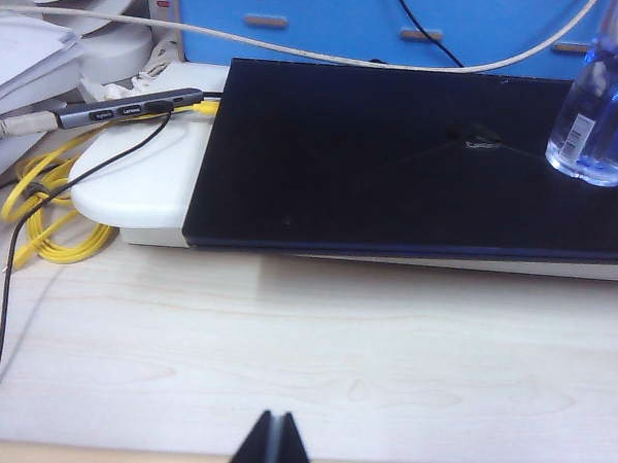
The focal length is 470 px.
Work out how far the laptop at x=397, y=158 is from the camera's viewpoint. I need it in mm. Roughly is fine. Spell it out. two hundred ninety-nine millimetres
Work out how far the point at x=228, y=38 is from the camera's viewpoint. I need it in mm. Roughly is fine. Spell it out. four hundred fifty-four millimetres
Work out how far the point at x=189, y=325 is from the camera's viewpoint. I need it in mm. Roughly is fine. Spell it out. two hundred ninety-five millimetres
